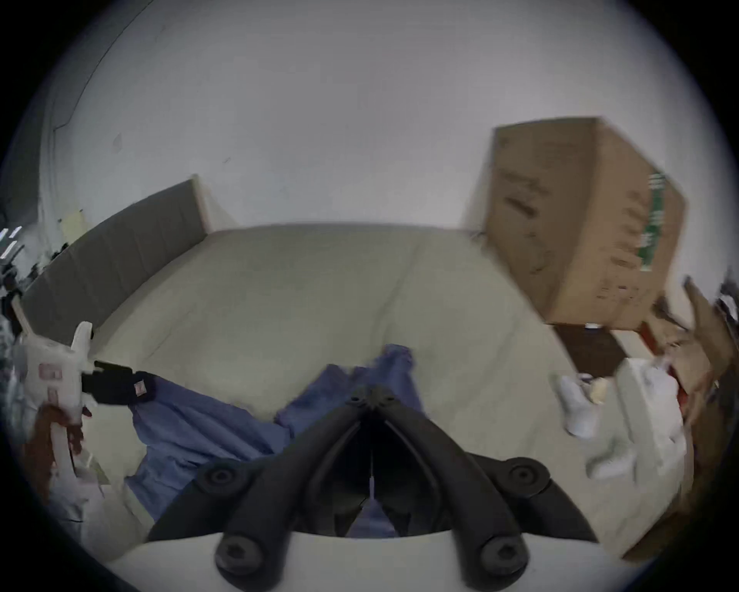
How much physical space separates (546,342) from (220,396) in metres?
0.663

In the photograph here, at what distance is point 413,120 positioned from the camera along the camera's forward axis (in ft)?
2.225

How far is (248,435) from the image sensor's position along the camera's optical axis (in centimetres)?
23.1

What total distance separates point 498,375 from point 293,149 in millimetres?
1086

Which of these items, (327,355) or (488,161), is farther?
(488,161)

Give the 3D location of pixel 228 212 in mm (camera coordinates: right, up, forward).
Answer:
(-802, 473, 1016)

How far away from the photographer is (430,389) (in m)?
0.319

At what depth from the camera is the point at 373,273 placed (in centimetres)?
60.4

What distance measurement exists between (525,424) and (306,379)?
36.8cm

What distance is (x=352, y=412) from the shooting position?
8.3cm

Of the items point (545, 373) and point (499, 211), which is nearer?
point (545, 373)

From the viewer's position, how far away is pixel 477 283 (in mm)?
561

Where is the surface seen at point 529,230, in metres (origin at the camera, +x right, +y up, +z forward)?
(0.461, 0.190, 0.505)

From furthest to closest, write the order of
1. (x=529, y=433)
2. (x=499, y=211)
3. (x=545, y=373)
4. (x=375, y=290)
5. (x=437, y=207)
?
(x=437, y=207), (x=499, y=211), (x=375, y=290), (x=545, y=373), (x=529, y=433)

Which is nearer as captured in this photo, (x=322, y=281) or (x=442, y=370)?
(x=442, y=370)

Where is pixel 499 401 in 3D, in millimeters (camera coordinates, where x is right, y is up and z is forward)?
(212, -170, 288)

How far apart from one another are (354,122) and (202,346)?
0.937m

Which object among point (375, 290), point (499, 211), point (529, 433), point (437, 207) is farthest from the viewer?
point (437, 207)

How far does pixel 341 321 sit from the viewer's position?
1.478 feet

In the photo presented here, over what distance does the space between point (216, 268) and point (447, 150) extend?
1.011m

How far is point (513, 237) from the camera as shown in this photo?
1.986 ft

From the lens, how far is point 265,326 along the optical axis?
0.436 m

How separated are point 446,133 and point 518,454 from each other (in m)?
1.010
